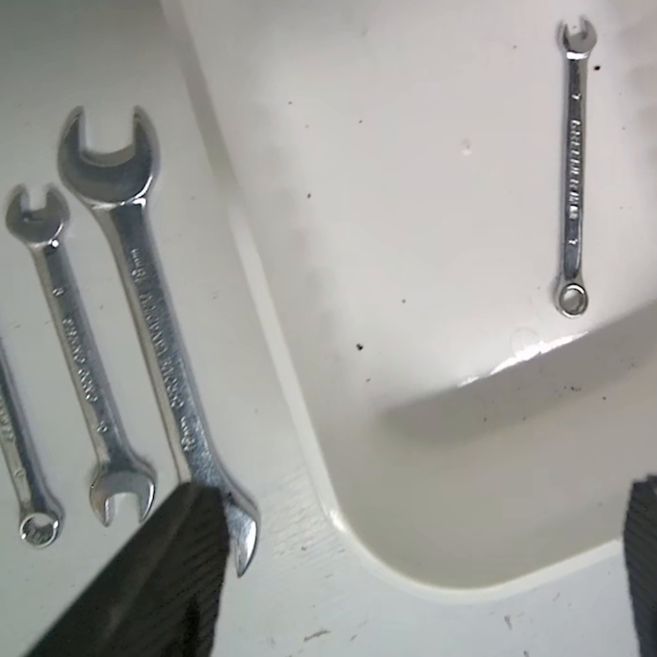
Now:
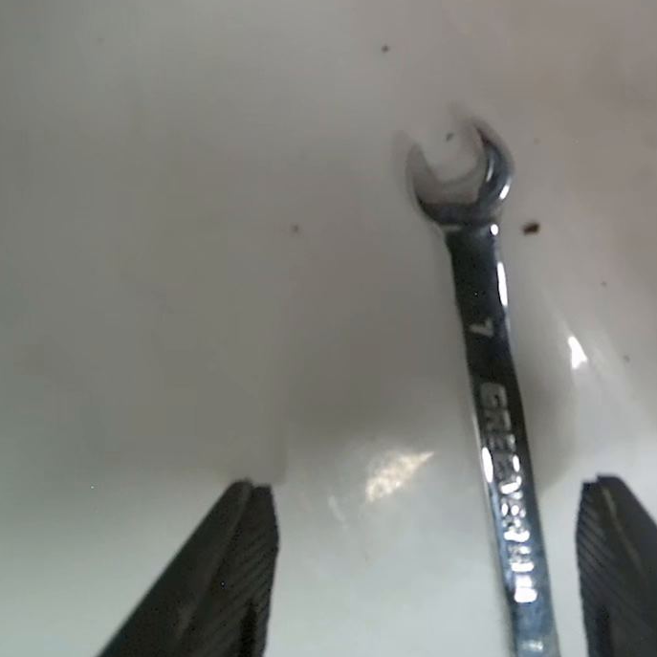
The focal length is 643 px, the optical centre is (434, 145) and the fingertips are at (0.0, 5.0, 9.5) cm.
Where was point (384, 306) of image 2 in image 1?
[542, 82]
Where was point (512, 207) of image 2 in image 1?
[593, 56]
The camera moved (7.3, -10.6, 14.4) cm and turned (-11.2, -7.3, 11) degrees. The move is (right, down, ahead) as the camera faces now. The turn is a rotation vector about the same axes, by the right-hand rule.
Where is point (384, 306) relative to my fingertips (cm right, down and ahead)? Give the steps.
In image 1: (542, 82)
Lens distortion: small
Without the rotation = (542, 82) rotated by (11.2, 7.3, -11) degrees = (607, -82)
Disparity in y = -82 - 306 = -388 px
Pixels from centre = -82 - 145 = -227 px
Depth = (focal length * move down - pixels from centre * move ahead) / disparity = (643 * (-10.6) - (-227) * 14.4) / (-388) = (-6815.8 - (-3268.8)) / (-388) = -3547 / (-388) = 9.1 cm
Right of the camera: about -0.7 cm
Down from the camera: about 2.1 cm
Offset = (right, down, depth) - fingertips = (-0.7, 2.1, 9.1) - (0.0, 5.0, 9.5) = (-0.7, -2.9, -0.4) cm
Would closing now pinch that exact spot? no
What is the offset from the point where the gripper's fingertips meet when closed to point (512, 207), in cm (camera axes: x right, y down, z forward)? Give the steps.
In image 1: (593, 56)
Lens distortion: small
Without the rotation = (593, 56) rotated by (11.2, 7.3, -11) degrees = (659, -124)
Disparity in y = -124 - 207 = -331 px
Pixels from centre = -124 - 145 = -269 px
Depth = (focal length * move down - pixels from centre * move ahead) / disparity = (643 * (-10.6) - (-269) * 14.4) / (-331) = (-6815.8 - (-3873.6)) / (-331) = -2942.2 / (-331) = 8.9 cm
Right of the camera = (x - centre x) * depth / focal length = (512 - 434) * 8.9 / 643 = 1.1 cm
Down from the camera = (y - centre y) * depth / focal length = (207 - 145) * 8.9 / 643 = 0.9 cm
Offset = (right, down, depth) - fingertips = (1.1, 0.9, 8.9) - (0.0, 5.0, 9.5) = (1.1, -4.1, -0.6) cm
Would closing now pinch that exact spot? no
